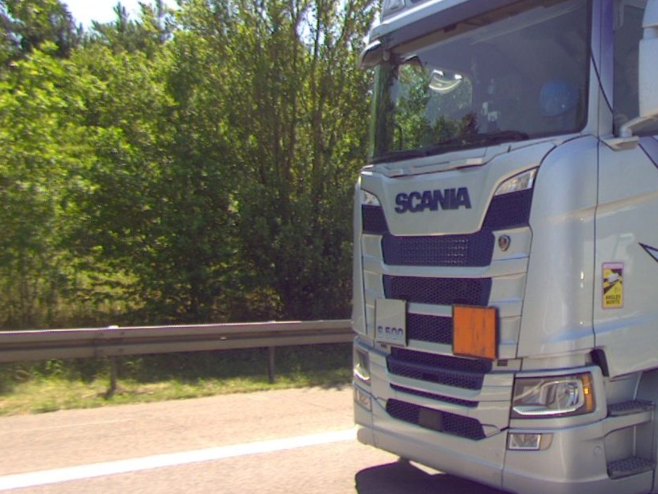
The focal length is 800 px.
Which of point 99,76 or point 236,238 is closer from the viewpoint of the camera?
point 236,238

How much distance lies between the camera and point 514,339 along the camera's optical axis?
4.93 m

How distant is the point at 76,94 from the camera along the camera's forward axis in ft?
45.0

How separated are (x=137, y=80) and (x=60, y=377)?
17.1 feet

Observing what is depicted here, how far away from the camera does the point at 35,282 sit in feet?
47.8

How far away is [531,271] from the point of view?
4843 mm

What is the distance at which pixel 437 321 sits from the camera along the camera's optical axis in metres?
5.73

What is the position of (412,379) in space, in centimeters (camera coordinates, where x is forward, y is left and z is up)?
(608, -65, -98)

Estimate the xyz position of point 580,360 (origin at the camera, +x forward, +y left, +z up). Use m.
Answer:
(4.44, -1.45, -0.63)

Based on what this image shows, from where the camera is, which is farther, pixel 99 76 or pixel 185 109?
pixel 99 76

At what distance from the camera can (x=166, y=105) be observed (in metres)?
14.1

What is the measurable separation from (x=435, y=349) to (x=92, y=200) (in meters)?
9.32

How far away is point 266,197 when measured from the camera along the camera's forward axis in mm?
13998

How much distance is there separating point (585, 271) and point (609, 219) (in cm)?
32

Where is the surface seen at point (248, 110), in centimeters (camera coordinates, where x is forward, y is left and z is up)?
(1454, 132, 228)

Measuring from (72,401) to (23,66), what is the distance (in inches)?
229

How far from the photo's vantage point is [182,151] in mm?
14139

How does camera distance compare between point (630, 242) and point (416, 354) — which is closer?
point (630, 242)

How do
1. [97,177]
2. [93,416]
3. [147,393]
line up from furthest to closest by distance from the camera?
[97,177]
[147,393]
[93,416]

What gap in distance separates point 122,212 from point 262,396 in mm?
5661

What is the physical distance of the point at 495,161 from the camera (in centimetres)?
519

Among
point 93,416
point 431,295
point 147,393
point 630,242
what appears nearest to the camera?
point 630,242

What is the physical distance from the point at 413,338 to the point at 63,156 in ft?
32.9
